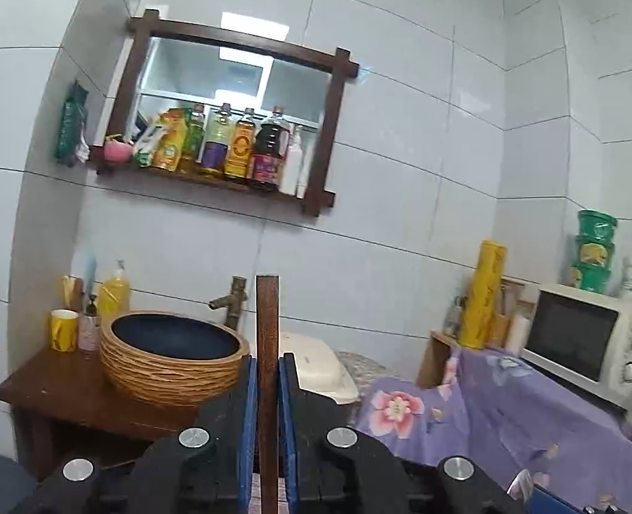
- Is the point at [186, 166] or is the point at [289, 247] the farther one from the camera?
- the point at [289, 247]
- Which object has the greater depth, the point at [128, 56] or the point at [473, 2]?
- the point at [473, 2]
- What's the camera's distance to the point at [165, 193]? Round it.
- 42 in
- What's the length of the vector from the point at [473, 2] to the point at [365, 173]? Round it.
- 41 in
- is the point at [244, 170] further away than 87 in from cam
- no
- Depth to the point at [365, 173], please. Round it.
- 49 in
